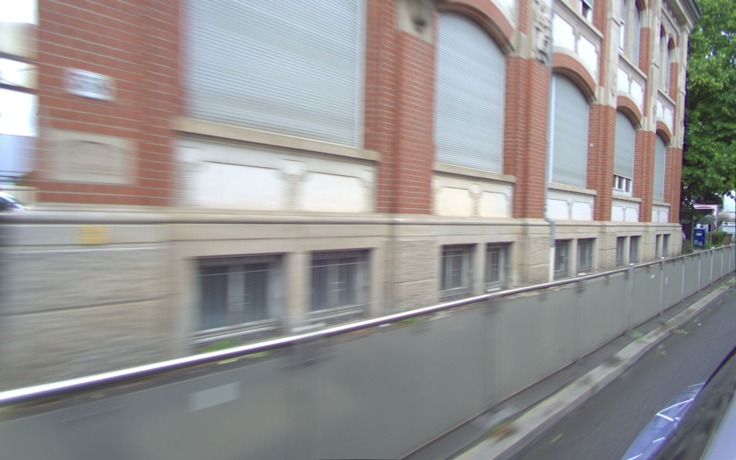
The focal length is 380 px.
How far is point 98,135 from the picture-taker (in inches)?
121

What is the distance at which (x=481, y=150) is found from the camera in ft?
23.9

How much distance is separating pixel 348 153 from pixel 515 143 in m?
4.33

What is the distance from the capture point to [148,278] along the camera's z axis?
3.21 meters

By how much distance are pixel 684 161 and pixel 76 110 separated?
2263 centimetres

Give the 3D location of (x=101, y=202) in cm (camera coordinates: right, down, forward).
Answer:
(-213, -18, 309)

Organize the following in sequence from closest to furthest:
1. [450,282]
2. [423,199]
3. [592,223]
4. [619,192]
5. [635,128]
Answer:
[423,199], [450,282], [592,223], [619,192], [635,128]

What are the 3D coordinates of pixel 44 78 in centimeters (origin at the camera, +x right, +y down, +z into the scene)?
(-238, -106, 284)

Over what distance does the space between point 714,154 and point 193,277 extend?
22.3 meters

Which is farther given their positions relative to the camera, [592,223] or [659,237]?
[659,237]

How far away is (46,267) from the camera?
9.20ft

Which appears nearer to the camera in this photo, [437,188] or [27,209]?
[27,209]

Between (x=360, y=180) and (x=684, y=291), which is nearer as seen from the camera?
(x=360, y=180)

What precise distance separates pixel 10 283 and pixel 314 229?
263cm

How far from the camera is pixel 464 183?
661cm

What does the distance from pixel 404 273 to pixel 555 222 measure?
4.78m

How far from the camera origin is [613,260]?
1077 centimetres

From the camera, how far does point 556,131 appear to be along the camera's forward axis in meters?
9.28

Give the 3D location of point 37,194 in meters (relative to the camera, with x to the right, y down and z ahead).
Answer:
(-2.43, -0.22, 2.84)

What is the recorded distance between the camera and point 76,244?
115 inches

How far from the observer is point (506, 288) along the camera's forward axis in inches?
297

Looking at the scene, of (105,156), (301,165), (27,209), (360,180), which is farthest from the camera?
(360,180)

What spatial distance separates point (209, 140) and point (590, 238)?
1033 centimetres
